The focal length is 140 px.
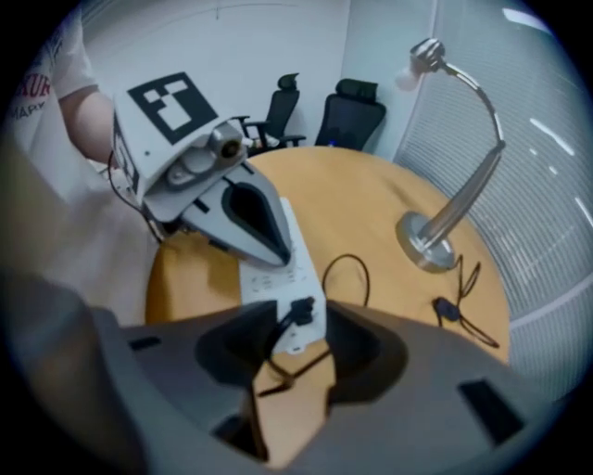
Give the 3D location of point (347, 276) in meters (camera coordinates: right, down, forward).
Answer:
(0.072, 0.064, 0.196)

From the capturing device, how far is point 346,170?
42.2 centimetres

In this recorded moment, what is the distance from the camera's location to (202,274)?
0.178m

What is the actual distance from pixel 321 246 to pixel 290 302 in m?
0.110

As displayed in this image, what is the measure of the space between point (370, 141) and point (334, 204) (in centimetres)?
105.6

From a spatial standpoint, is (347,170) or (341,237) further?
(347,170)

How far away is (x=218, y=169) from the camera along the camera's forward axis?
10.5cm

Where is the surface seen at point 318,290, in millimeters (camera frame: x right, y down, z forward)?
(22, 66, 154)

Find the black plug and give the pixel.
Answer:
(298,312)

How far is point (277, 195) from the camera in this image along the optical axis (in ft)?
0.505

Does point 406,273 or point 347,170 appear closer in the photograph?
point 406,273

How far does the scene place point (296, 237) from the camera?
0.199 m

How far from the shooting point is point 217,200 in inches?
4.11

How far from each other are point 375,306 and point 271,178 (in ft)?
1.149

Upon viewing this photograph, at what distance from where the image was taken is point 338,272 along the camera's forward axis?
0.199m

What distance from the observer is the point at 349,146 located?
3.038ft

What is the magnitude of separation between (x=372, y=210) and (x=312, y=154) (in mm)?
320

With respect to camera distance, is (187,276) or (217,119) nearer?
(217,119)
